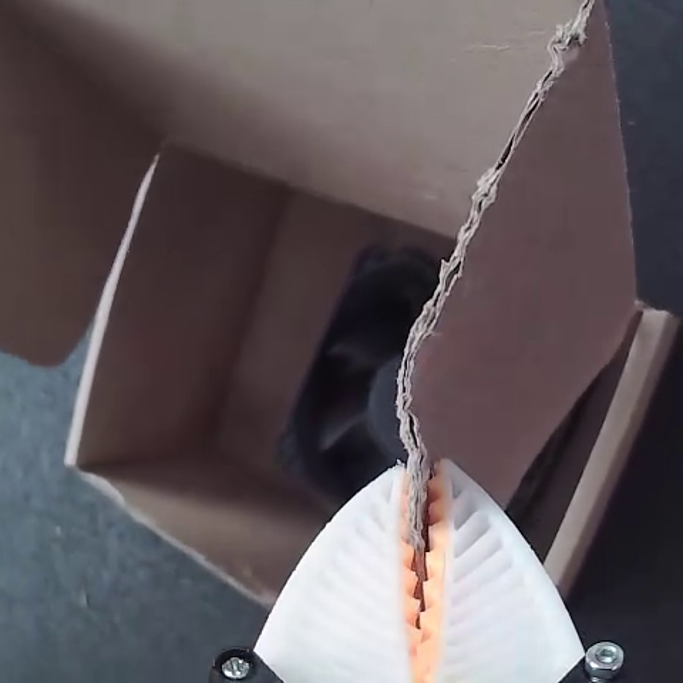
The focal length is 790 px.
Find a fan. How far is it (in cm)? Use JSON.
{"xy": [339, 440], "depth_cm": 30.1}
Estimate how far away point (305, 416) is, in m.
0.306
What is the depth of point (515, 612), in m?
0.114
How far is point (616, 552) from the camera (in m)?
0.279
